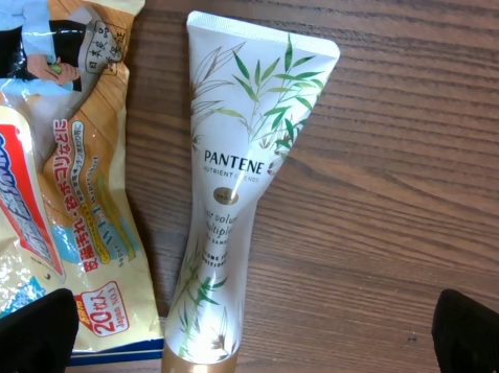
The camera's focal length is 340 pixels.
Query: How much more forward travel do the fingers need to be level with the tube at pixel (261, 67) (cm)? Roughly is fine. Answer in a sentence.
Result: Along the gripper's pointing direction, the tube at pixel (261, 67) lies ahead of the fingertips by 10 centimetres.
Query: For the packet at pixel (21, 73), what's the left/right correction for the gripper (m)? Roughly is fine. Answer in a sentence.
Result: Relative to the jaws, the side-to-side position of the packet at pixel (21, 73) is 0.09 metres to the left.
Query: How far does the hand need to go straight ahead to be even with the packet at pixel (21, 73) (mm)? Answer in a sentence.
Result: Along where the gripper points, the separation between its tips and the packet at pixel (21, 73) is 74 millimetres.
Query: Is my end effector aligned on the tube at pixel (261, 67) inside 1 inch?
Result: no
